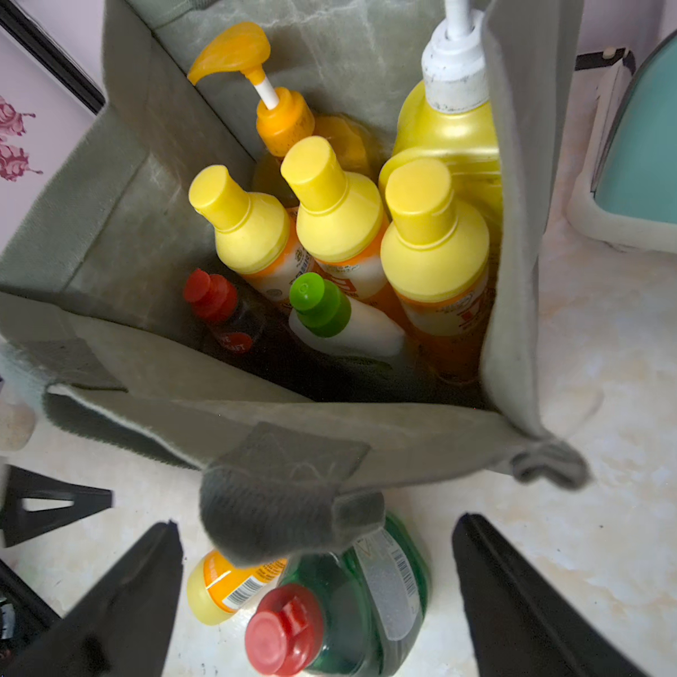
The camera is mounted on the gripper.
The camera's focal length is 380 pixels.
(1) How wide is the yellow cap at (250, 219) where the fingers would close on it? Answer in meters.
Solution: About 0.042m
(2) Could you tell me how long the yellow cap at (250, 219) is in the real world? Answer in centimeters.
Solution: About 6.4cm
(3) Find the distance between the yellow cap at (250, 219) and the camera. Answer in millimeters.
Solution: About 238mm
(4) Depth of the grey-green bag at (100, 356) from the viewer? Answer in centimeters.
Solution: About 16.5cm
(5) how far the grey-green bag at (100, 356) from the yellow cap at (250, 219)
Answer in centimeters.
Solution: About 11.7cm
